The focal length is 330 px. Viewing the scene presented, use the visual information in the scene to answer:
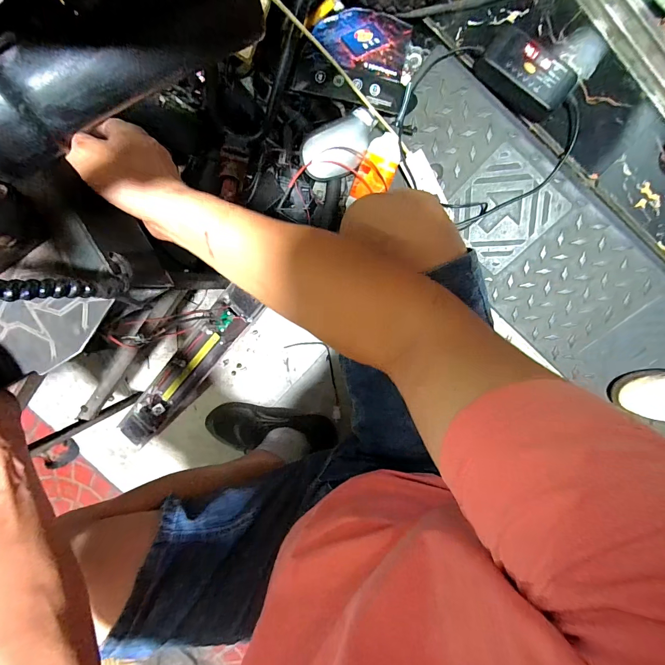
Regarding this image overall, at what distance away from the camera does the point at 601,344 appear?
2.234ft

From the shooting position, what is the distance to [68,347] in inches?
11.66

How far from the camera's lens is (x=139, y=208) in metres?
0.290

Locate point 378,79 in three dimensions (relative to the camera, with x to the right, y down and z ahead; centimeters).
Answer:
(8.3, -45.8, 59.9)

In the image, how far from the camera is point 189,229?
284mm

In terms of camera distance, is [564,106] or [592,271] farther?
[592,271]

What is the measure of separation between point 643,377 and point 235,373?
0.849m

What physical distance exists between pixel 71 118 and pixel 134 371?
75.1 centimetres

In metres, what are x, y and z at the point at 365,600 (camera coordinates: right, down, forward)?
(0.020, 0.159, 0.197)

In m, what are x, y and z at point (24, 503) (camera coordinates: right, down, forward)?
(-0.251, 0.139, 0.270)

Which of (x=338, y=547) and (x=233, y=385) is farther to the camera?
(x=233, y=385)

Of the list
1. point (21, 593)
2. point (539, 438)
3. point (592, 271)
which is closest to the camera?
point (539, 438)

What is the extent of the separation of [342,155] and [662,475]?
2.162 ft

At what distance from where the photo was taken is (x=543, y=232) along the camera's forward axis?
2.114 feet

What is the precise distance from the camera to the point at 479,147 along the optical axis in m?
0.626

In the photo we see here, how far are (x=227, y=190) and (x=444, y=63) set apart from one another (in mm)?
460

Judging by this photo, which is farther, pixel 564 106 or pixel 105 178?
pixel 564 106

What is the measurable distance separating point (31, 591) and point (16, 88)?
325 mm

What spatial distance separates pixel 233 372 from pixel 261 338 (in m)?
0.104

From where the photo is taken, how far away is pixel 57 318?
0.292 meters

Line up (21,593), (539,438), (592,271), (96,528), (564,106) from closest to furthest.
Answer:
1. (539,438)
2. (21,593)
3. (96,528)
4. (564,106)
5. (592,271)

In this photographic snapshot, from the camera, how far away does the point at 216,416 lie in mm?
738

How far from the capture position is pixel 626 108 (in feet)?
1.931
